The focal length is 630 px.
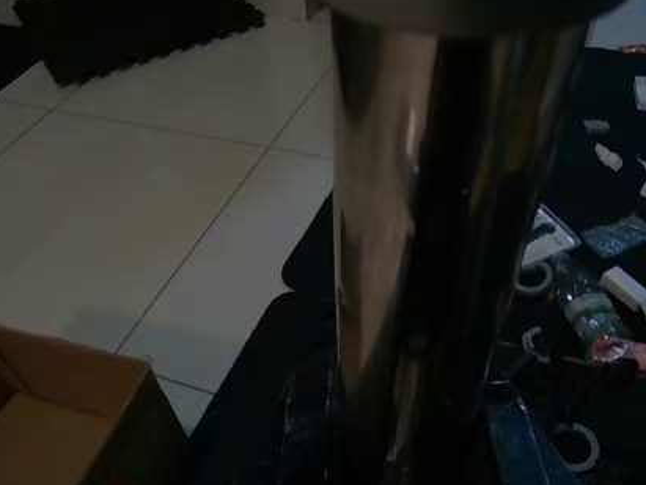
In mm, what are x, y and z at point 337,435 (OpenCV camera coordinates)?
(2, 24, 76)

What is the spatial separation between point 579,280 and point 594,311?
6.9 centimetres

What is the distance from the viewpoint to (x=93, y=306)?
3.274 ft

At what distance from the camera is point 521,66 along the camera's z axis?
7.0 cm

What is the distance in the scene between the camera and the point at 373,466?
0.08 metres

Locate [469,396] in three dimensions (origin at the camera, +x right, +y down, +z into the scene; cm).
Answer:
(1.7, 1.8, 7.1)

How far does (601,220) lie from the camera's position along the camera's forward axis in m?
1.02

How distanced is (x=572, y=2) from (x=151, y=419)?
0.71m

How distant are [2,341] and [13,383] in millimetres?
122

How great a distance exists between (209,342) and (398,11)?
0.89m

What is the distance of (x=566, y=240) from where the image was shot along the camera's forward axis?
97.9 cm

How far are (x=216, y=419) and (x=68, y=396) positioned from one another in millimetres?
197

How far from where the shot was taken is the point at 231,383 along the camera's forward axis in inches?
34.16

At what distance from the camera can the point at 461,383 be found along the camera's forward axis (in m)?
0.07

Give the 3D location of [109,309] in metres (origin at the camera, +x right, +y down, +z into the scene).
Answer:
(-0.334, 0.108, 0.990)

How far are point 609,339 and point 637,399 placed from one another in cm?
8.5

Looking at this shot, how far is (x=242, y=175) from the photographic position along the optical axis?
1.21 metres

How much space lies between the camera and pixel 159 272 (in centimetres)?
104.1
